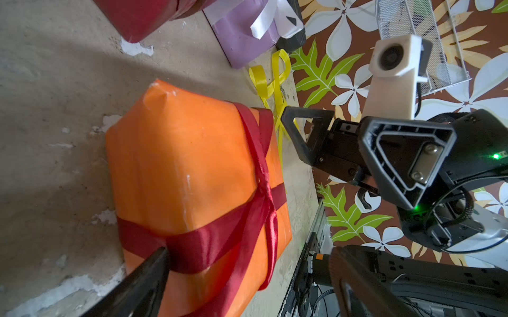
Moving at the same steady speed straight from the camera, which could the gripper reach last, the tied white bow at (277, 10) or the red ribbon at (231, 231)?
Answer:
the tied white bow
Would the red ribbon at (231, 231) need a longer hook than the tied white bow at (277, 10) to pull it in to the camera?
Answer:
no
